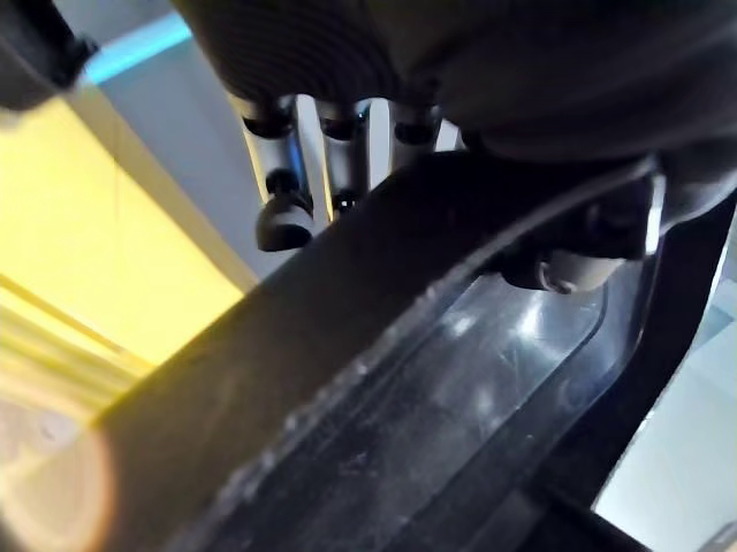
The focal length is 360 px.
pixel x=485, y=319 z-depth (cm):
13.7
more distant of pixel x=431, y=366 / pixel x=591, y=421:
pixel x=591, y=421
pixel x=591, y=421 to pixel x=449, y=375 dist (cm):
8.9
camera-to-pixel x=439, y=376 distance (cm):
16.5
pixel x=449, y=375 compared to pixel x=152, y=374, nearer:
pixel x=152, y=374
range to pixel x=618, y=361 (cm):
17.7
